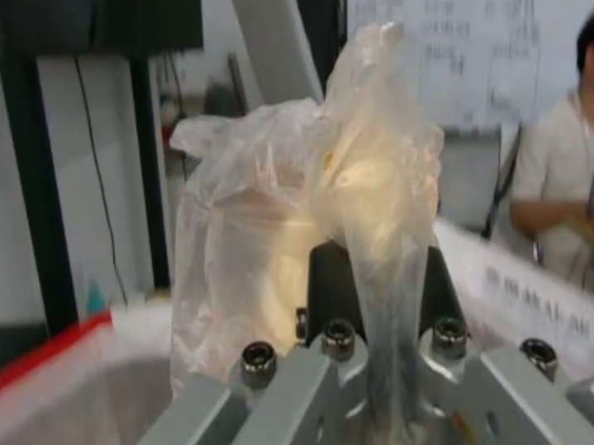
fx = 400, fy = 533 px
**What's the depth to the spot at pixel column 443, row 119? I need it in m. Answer in a sentence.**
In camera coordinates, the spot at pixel column 443, row 119 has a depth of 2.6 m.

**what is distance of the spot at pixel column 571, row 193 to the camera
I need it in m. Answer in a sentence.**
In this image, the depth of the spot at pixel column 571, row 193 is roughly 1.6 m.

**Is the spot at pixel column 216, row 58 out past 1 m from the camera? Reply YES or NO.**
YES

